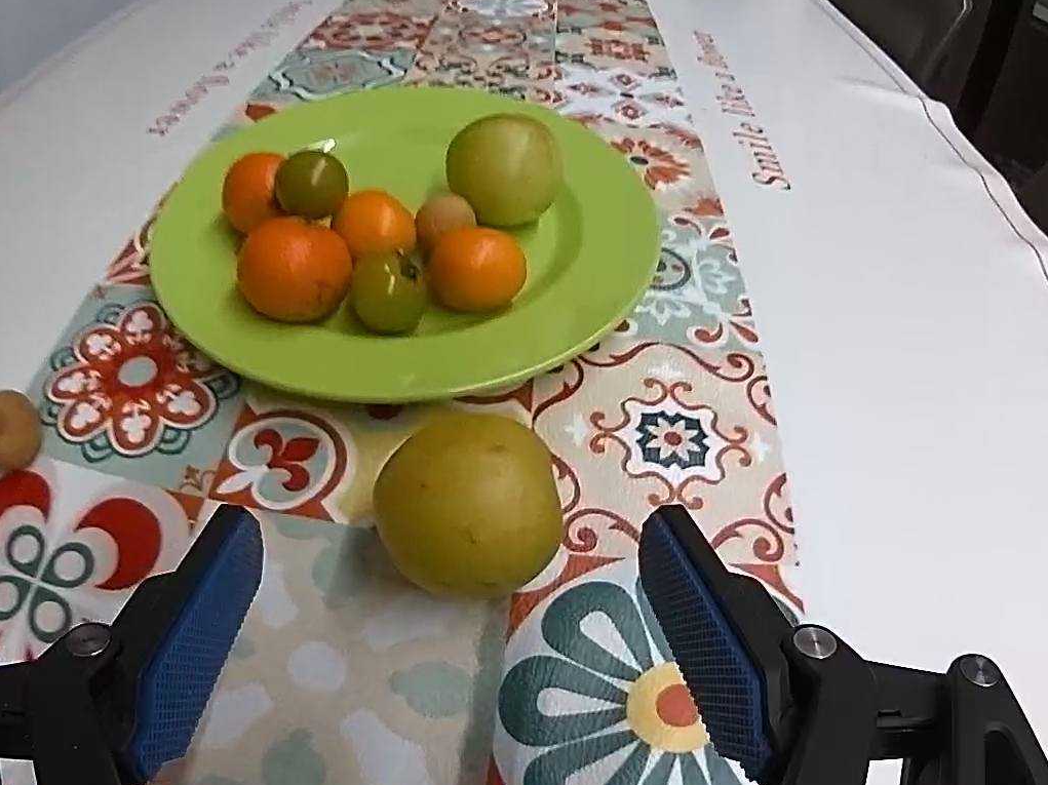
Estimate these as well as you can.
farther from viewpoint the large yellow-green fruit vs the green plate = the green plate
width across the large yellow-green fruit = 4.8 cm
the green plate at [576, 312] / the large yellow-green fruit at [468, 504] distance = 10.1 cm
